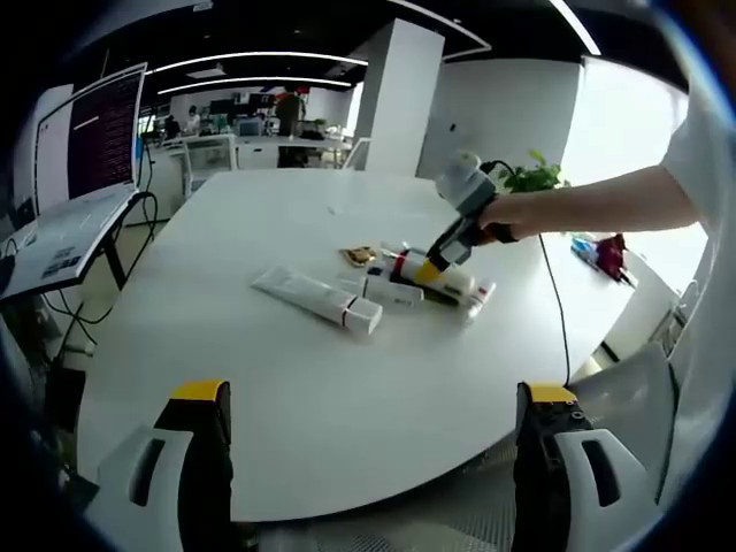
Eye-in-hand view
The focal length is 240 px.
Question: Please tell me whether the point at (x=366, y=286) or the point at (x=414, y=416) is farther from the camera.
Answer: point at (x=366, y=286)

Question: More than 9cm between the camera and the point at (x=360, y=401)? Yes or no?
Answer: yes

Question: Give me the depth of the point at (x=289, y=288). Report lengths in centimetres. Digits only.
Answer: 33.2

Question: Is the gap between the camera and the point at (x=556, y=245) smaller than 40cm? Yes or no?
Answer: no

